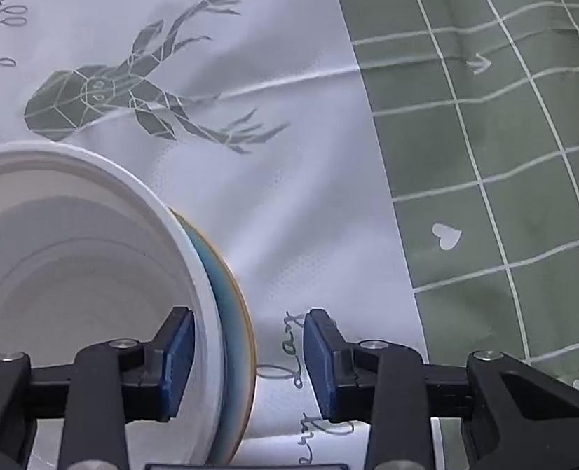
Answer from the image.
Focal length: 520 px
the spot at pixel (437, 269) to the bowl near (31, 272) dist: 189 millimetres
distance camera to the spot at pixel (179, 81): 294 millimetres
spatial distance the spot at pixel (336, 38) to the spot at pixel (539, 218): 155 millimetres
the bowl near (31, 272) distance from viewpoint: 172 millimetres
the spot at pixel (437, 269) distance to camera: 259 millimetres
camera depth of the spot at pixel (539, 218): 253 millimetres
the spot at pixel (233, 106) distance to camera: 289 millimetres
